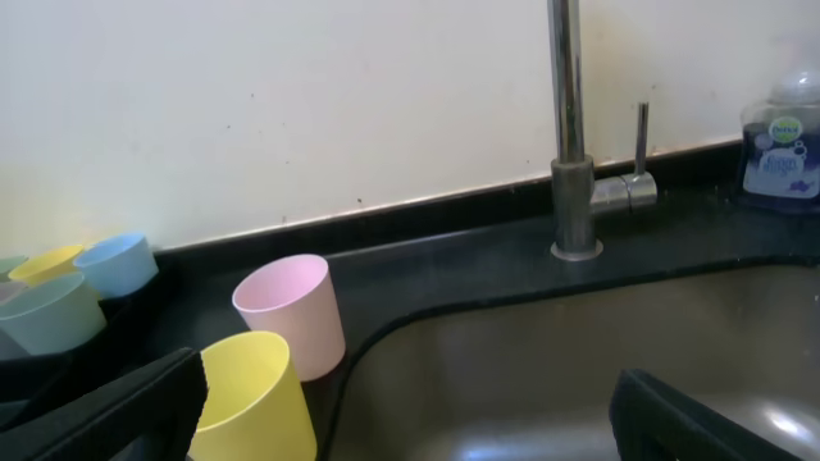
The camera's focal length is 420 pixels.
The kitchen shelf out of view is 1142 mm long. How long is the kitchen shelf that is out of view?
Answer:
The kitchen shelf is 1142 mm long.
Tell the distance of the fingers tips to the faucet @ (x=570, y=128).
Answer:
approximately 0.317 m
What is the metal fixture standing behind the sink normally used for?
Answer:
Dispensing water
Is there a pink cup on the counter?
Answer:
Yes, there is.
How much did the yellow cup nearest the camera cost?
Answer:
Can't tell from the photo.
